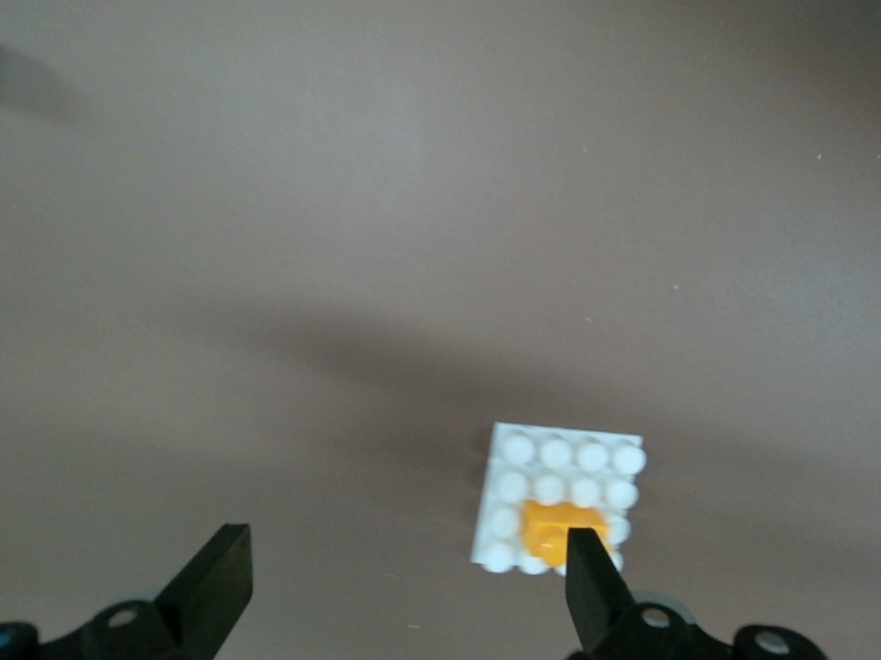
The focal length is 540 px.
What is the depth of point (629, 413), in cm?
45.5
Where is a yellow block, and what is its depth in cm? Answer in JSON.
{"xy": [545, 525], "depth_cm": 43.5}
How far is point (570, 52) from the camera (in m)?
0.389
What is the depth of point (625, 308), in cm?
43.5
